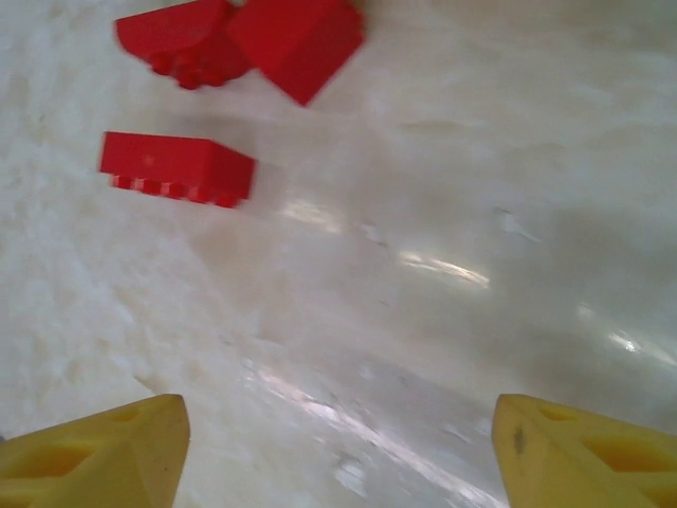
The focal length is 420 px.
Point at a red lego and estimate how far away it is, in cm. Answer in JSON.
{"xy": [196, 169], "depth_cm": 16.6}
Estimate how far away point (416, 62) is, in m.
0.164
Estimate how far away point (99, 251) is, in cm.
23.1
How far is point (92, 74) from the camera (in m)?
0.242
